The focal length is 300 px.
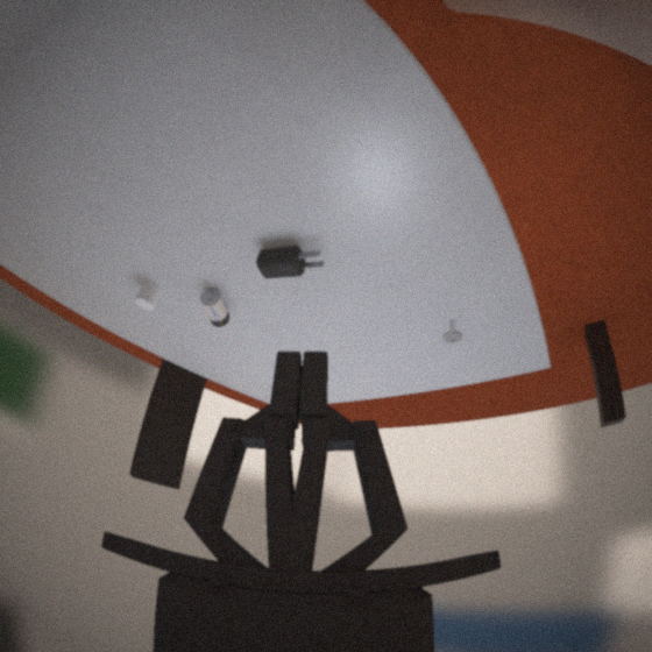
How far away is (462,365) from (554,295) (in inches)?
61.90

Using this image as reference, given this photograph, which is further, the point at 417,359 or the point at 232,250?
the point at 417,359

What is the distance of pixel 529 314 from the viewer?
280 mm

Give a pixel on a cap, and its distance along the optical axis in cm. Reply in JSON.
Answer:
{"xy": [148, 295], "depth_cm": 32.5}

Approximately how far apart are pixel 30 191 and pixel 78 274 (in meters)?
0.168

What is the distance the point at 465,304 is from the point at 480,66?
2.978 feet

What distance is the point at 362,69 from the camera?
11.8cm

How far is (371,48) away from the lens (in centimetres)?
10.6

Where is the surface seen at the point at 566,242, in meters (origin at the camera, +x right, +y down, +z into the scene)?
(1.179, -0.408, 1.093)

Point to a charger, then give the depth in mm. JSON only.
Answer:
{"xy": [285, 261], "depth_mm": 242}

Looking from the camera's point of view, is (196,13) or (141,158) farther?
(141,158)

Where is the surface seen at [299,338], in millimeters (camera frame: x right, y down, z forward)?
(-36, 17, 410)

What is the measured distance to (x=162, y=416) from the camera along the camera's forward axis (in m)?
1.528

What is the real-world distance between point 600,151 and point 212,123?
1.353m

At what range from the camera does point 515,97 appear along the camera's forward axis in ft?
2.100

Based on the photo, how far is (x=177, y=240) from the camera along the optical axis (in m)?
0.263

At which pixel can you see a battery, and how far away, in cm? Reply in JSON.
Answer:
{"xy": [214, 306], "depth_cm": 32.0}

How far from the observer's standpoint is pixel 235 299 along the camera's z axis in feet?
1.134

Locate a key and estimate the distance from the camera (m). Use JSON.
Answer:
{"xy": [452, 334], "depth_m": 0.336}

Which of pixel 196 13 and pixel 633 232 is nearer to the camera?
pixel 196 13

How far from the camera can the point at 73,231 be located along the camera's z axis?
257mm
